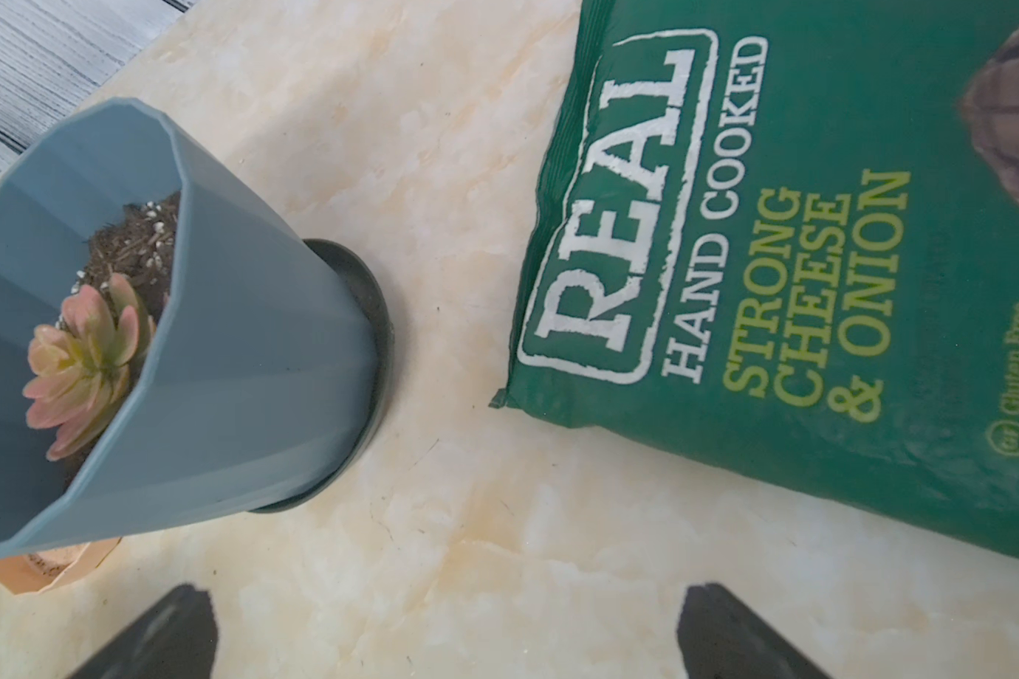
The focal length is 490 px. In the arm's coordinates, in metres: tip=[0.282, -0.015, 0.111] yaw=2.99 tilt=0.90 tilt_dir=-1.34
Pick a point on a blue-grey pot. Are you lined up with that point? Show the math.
Blue-grey pot: pixel (240, 421)
Where the gripper would land, going straight down: (567, 552)
Gap right in the image ≈ -0.079 m
Gap up in the image ≈ 0.036 m
Image right, in the arm's axes = (cos(yaw), sin(yaw)) = (cos(2.99), sin(2.99)) = (-0.989, 0.151)
Image up, in the arm's axes = (-sin(yaw), cos(yaw)) = (-0.151, -0.989)
Move = gap right × image right + gap up × image up = -0.079 × (-0.989, 0.151) + 0.036 × (-0.151, -0.989) = (0.073, -0.048) m
Goal = tip + move = (0.282, -0.015) + (0.073, -0.048) = (0.355, -0.063) m
Distance to move = √(0.073² + (-0.048)²) = 0.087 m
Lined up (within 0.02 m)? 0.087 ≥ 0.02, so no
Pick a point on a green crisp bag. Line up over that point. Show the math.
Green crisp bag: pixel (840, 289)
Where the gripper would land, going straight down: (567, 552)
Gap right in the image ≈ 0.090 m
Gap up in the image ≈ 0.070 m
Image right, in the arm's axes = (cos(yaw), sin(yaw)) = (cos(2.99), sin(2.99)) = (-0.989, 0.151)
Image up, in the arm's axes = (-sin(yaw), cos(yaw)) = (-0.151, -0.989)
Move = gap right × image right + gap up × image up = 0.090 × (-0.989, 0.151) + 0.070 × (-0.151, -0.989) = (-0.100, -0.056) m
Goal = tip + move = (0.282, -0.015) + (-0.100, -0.056) = (0.182, -0.071) m
Distance to move = √((-0.100)² + (-0.056)²) = 0.115 m
Lined up before moving (within 0.02 m)? 0.115 ≥ 0.02, so no
